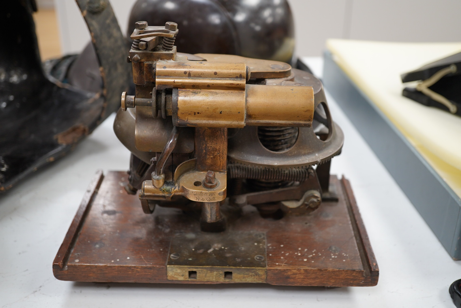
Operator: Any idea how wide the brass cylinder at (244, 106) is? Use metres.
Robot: About 0.031 metres
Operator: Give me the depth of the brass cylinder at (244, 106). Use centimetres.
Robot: About 53.6 centimetres
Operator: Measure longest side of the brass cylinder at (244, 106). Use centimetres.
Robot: About 10.5 centimetres
